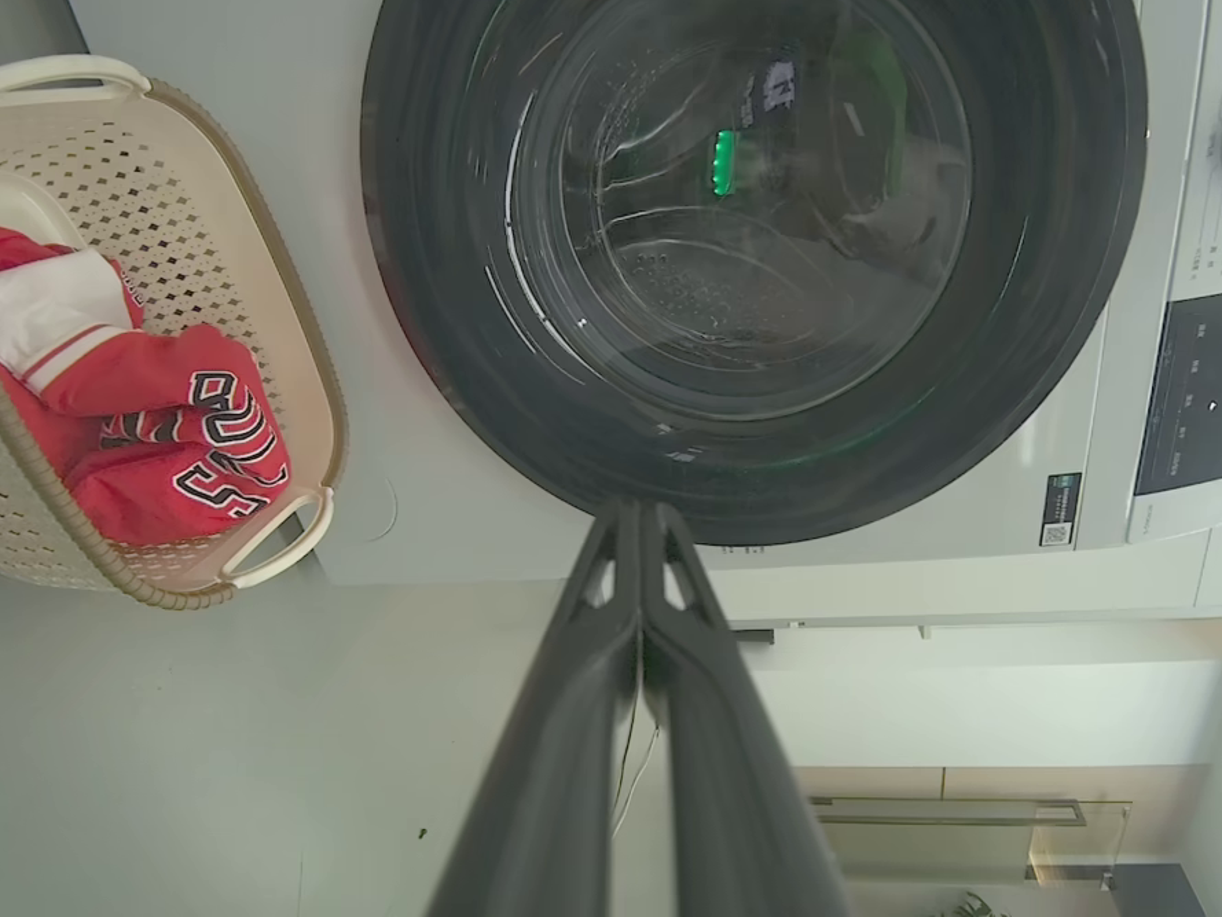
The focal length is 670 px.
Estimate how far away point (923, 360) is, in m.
0.43
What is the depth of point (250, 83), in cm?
39.7
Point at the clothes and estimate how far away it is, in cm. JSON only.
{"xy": [140, 422], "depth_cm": 34.5}
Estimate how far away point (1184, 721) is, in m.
2.81
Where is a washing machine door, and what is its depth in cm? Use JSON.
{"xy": [751, 231], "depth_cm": 44.5}
